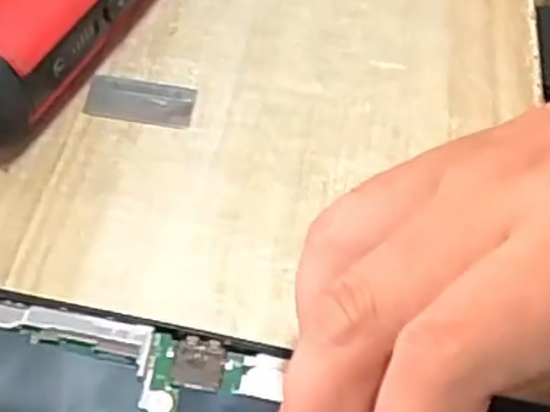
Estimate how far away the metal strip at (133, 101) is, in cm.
30.8
